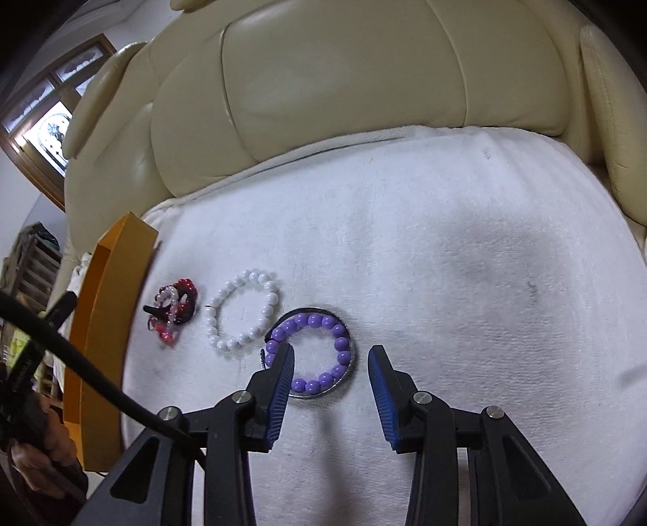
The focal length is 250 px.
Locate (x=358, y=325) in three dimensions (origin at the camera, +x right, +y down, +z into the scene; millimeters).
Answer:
(19, 24, 150)

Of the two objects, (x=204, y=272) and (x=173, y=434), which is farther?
(x=204, y=272)

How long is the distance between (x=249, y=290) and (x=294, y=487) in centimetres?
14.8

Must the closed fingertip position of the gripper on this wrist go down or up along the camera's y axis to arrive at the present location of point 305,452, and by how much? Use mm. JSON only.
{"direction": "down", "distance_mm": 63}

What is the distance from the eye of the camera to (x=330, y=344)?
151 millimetres

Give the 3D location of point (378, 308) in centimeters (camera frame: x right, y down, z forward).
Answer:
(3.1, 1.4, 15.0)

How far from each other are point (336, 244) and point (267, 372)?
11.4 centimetres

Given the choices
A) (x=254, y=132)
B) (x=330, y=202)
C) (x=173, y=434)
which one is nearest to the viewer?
(x=173, y=434)

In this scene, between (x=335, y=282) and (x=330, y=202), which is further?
(x=330, y=202)

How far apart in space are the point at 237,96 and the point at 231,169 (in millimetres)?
104

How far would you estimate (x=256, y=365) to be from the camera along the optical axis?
16.0 cm

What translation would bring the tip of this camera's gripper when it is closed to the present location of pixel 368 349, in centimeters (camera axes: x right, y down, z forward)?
(2.3, 0.1, 1.2)

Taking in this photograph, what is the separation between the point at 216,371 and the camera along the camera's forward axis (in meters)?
0.168

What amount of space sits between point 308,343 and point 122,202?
554 millimetres

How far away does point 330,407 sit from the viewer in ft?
0.436

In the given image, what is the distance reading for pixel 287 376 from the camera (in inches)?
4.15

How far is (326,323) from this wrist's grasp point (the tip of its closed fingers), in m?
0.029

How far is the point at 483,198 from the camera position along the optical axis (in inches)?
6.11

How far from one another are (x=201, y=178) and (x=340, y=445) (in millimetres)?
379

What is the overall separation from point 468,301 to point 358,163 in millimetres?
167

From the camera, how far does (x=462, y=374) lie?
11.2cm

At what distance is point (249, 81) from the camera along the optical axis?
214mm

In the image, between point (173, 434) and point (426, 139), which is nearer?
point (173, 434)

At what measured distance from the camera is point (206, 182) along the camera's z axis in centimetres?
32.1

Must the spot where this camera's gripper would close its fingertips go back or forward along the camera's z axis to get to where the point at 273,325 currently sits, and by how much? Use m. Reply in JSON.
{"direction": "forward", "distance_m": 0.035}

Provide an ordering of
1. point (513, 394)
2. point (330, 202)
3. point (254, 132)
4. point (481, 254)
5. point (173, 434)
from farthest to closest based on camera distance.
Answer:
point (254, 132)
point (330, 202)
point (481, 254)
point (513, 394)
point (173, 434)

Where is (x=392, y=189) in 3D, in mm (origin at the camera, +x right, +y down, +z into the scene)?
(54, -79, 190)
